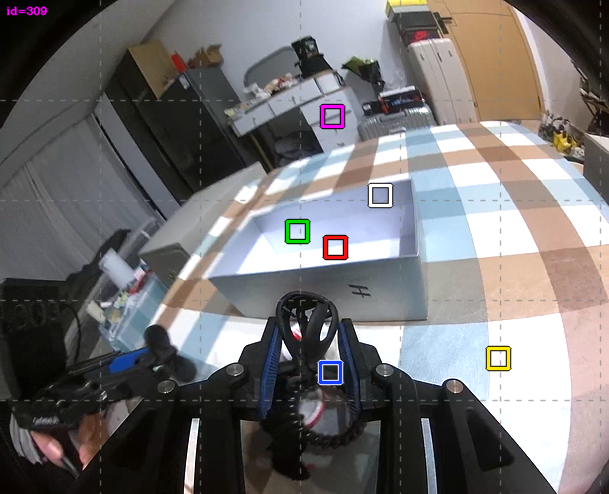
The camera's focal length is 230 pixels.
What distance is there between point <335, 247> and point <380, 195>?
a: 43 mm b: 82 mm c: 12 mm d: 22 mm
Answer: b
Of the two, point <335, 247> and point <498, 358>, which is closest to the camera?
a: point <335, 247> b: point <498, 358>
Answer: b
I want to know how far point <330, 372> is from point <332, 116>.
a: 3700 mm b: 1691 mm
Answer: b
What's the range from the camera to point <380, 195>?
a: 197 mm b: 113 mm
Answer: a
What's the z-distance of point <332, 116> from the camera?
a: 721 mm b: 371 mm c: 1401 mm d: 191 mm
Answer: c
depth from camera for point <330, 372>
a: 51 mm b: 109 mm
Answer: b
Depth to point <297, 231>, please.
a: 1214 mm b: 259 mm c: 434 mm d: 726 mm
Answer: b
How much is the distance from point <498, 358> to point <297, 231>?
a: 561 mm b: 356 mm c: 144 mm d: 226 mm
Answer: d
